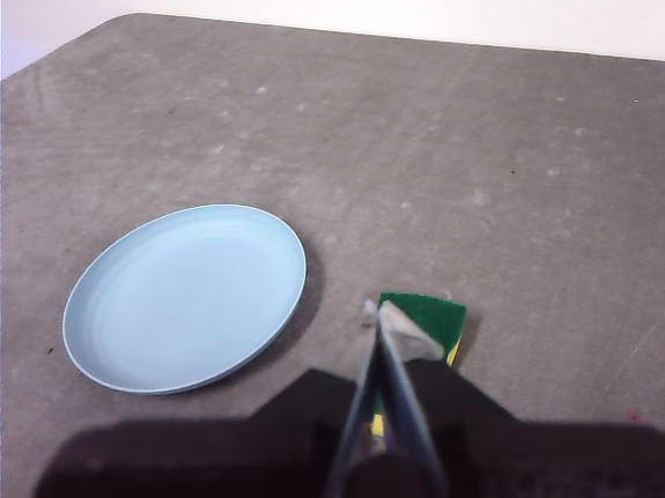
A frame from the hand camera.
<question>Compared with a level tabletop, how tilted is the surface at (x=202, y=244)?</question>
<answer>6 degrees</answer>
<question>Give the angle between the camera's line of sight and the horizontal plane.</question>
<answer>45 degrees</answer>
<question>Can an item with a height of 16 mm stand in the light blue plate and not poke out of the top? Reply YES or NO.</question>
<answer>YES</answer>
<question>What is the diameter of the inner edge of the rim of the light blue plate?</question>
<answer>179 mm</answer>
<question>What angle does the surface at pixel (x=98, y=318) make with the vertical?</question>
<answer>62 degrees</answer>
